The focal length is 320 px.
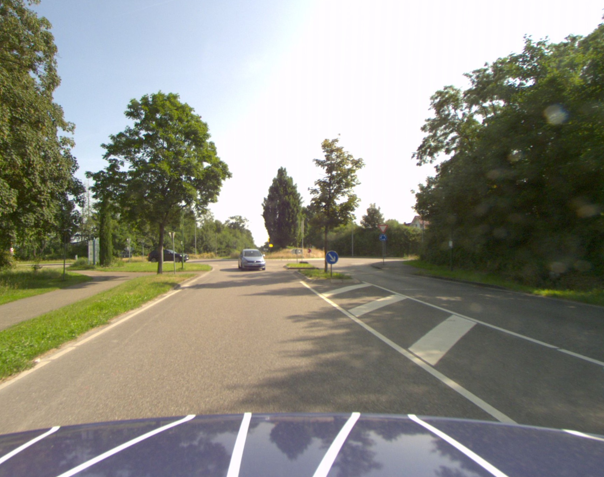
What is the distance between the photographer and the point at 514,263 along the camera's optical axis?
16.9 metres

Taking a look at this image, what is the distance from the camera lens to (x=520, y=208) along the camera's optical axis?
18.1m

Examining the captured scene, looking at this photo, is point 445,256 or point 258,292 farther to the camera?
point 445,256

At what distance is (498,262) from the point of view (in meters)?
18.6

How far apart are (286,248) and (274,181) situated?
8894 mm

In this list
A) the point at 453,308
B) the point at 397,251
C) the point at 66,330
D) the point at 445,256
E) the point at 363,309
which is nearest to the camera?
the point at 66,330

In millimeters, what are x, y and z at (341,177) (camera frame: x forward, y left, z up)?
(17144, -1816, 3108)

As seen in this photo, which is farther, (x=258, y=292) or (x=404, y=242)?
(x=404, y=242)

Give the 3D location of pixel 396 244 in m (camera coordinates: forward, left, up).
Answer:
(57.14, -15.13, -1.18)

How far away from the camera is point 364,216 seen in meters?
60.7

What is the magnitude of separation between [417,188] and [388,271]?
40.4 feet

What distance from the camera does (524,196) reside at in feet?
54.0

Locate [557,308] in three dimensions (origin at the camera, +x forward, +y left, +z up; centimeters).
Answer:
(1003, -681, -195)

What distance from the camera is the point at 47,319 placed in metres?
6.88

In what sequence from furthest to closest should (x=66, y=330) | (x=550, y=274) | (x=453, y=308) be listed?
(x=550, y=274) → (x=453, y=308) → (x=66, y=330)

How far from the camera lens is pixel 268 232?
42.4m

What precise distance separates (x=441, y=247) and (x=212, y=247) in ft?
177

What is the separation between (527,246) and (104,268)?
2970 cm

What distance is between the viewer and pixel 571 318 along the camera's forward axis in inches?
339

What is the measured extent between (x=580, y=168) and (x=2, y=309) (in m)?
20.5

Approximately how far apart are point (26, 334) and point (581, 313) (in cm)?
1314

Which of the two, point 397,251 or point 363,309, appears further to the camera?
point 397,251

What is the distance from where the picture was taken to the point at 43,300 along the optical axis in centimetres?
994
